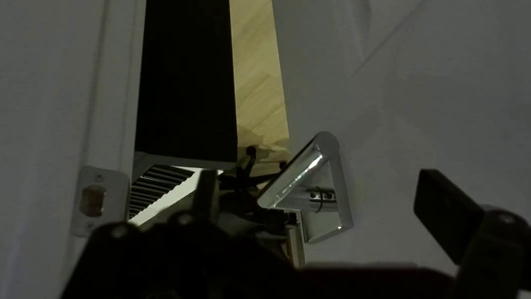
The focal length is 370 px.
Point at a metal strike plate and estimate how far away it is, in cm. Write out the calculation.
Pixel: (102, 183)
Edges: (74, 199), (126, 208)
Size in pixels = √((126 − 74)² + (208 − 199)²) = 53 px
Real size ≈ 4.0 cm
Distance = focal length × real size / size in pixels = 370 × 4.0 / 53 = 27.9 cm
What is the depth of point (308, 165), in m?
0.254
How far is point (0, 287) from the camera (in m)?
0.238
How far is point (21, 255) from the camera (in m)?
0.251
